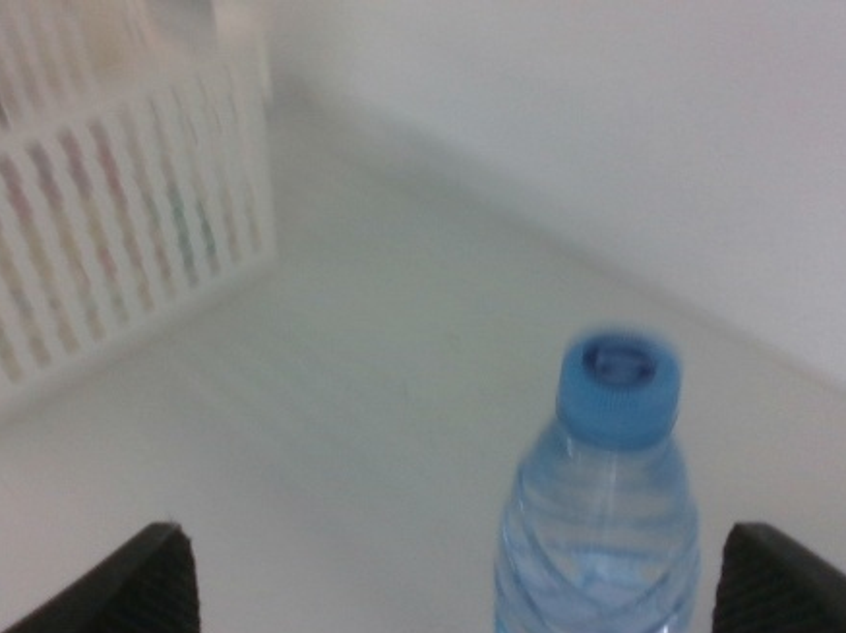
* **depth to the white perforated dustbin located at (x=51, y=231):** 0.418 m
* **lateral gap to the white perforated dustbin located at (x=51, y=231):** Left 0.182 m
